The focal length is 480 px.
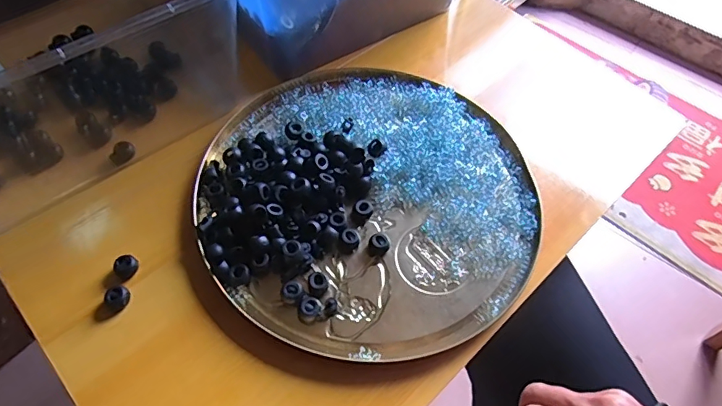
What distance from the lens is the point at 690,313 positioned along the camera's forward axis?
0.959 meters

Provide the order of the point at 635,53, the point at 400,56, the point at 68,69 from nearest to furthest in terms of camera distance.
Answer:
the point at 68,69 < the point at 400,56 < the point at 635,53

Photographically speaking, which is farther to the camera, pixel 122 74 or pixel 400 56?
pixel 400 56

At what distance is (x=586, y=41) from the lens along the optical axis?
138.0 cm

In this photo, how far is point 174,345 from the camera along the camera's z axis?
35.5 centimetres

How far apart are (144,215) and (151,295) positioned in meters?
0.073

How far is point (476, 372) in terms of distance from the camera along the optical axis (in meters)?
0.572

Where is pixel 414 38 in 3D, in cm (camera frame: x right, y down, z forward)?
(6.9, -21.2, 61.9)

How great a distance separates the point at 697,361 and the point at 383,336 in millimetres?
849

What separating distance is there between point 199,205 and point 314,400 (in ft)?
0.603

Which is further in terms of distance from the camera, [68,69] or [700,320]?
[700,320]

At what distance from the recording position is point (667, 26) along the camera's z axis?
134.5 centimetres

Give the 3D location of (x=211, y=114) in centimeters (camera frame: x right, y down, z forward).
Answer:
(-14.6, -8.6, 46.5)

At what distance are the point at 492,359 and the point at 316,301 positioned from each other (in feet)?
0.932

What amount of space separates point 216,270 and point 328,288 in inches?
3.49

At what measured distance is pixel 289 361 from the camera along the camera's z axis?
0.354 meters

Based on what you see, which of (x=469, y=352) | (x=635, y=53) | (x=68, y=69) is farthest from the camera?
(x=635, y=53)

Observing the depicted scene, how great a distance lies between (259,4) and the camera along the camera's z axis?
0.429 meters

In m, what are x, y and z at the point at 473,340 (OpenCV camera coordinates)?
(0.086, 0.105, 0.366)

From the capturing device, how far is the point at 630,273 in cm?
100.2

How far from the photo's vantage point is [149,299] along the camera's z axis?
14.67 inches

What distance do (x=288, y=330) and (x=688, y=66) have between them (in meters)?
1.467

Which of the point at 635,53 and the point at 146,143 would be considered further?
the point at 635,53
